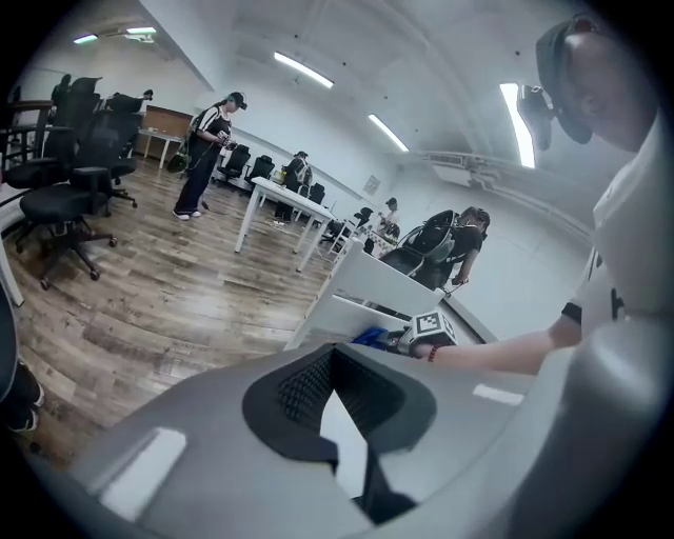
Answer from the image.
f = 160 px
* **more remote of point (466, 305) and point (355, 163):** point (355, 163)
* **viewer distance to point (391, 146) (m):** 3.99
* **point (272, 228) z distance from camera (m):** 2.65
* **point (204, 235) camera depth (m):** 1.46
